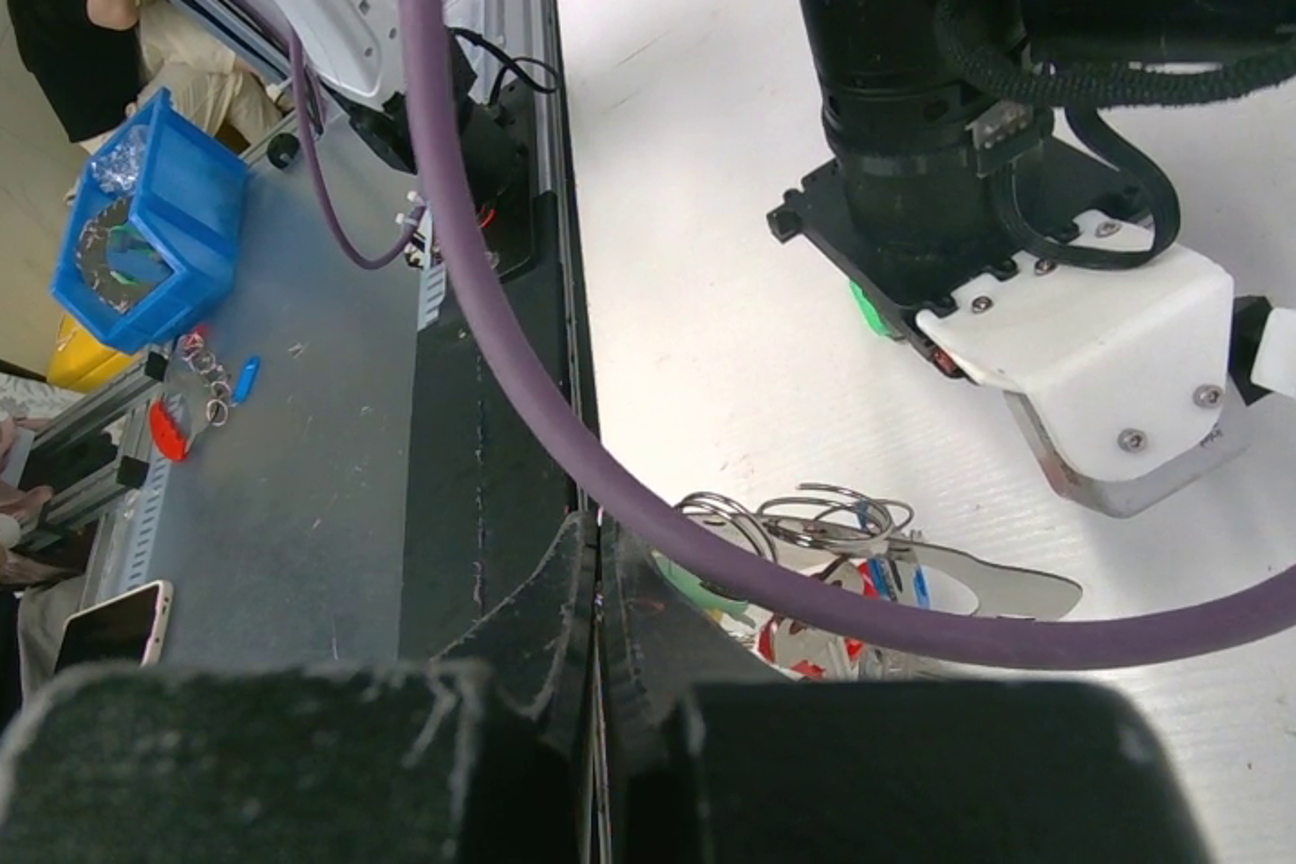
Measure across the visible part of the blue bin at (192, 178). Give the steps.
Physical span ≈ 24.5 cm
Edges: (71, 313), (232, 152)
Span in pixels = √((232 - 71)² + (313 - 152)²) = 228 px
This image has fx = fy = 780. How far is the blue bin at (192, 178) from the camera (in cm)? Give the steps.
Depth = focal length × physical span / span in pixels = 780 × 24.5 / 228 = 83.8 cm
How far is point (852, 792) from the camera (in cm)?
3.0
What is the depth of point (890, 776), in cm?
3.1
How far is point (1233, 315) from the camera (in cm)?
19.3
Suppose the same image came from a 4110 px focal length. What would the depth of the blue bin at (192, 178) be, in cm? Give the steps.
Depth = focal length × physical span / span in pixels = 4110 × 24.5 / 228 = 441.6 cm
